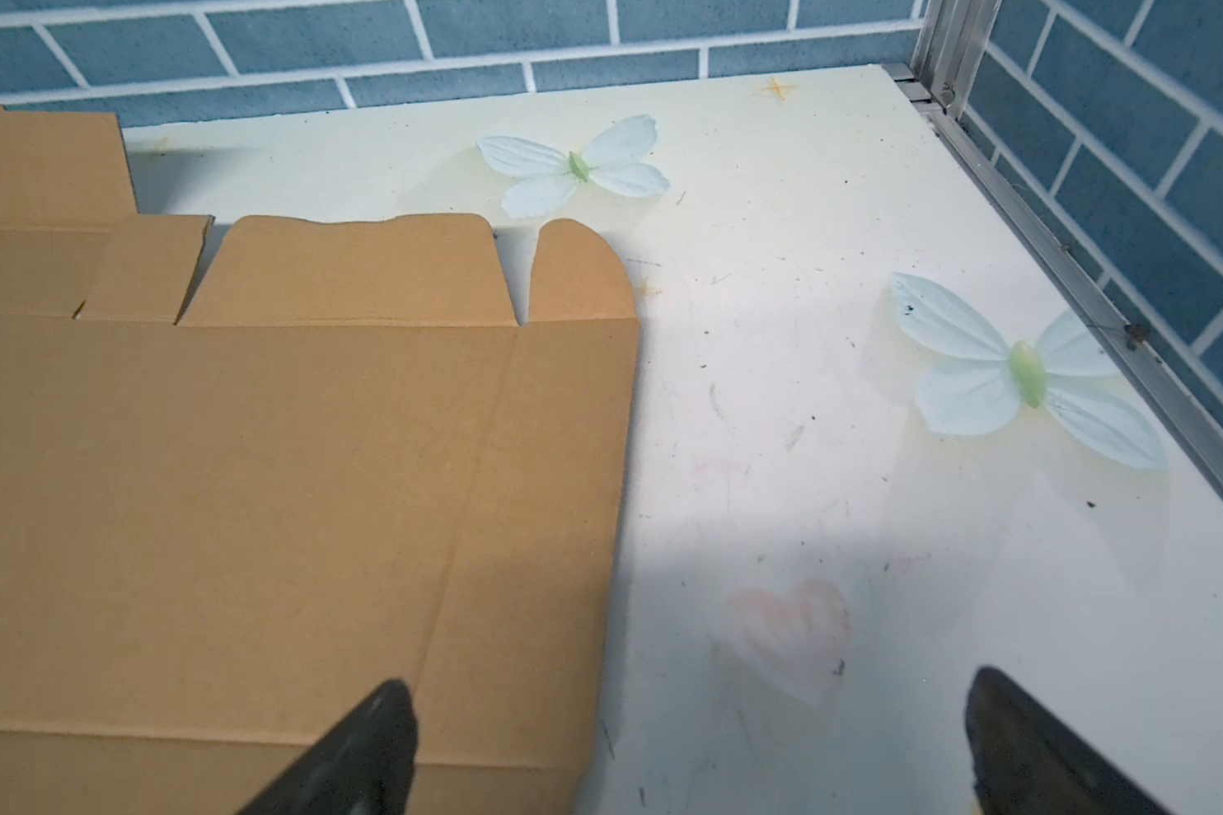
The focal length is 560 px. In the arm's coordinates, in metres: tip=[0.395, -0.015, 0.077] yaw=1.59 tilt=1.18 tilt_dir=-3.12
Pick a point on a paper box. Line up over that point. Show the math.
Paper box: pixel (176, 466)
Where the gripper would land: (683, 771)
Gap right in the image ≈ -0.181 m
Gap up in the image ≈ 0.089 m
Image right, in the arm's axes = (cos(yaw), sin(yaw)) = (cos(1.59), sin(1.59)) = (-0.019, 1.000)
Image up, in the arm's axes = (-sin(yaw), cos(yaw)) = (-1.000, -0.019)
Move = gap right × image right + gap up × image up = -0.181 × (-0.019, 1.000) + 0.089 × (-1.000, -0.019) = (-0.086, -0.183) m
Target = tip + move = (0.395, -0.015) + (-0.086, -0.183) = (0.309, -0.198) m
Length of the move = √((-0.086)² + (-0.183)²) = 0.202 m
Lined up already (within 0.02 m)? 0.202 ≥ 0.02, so no
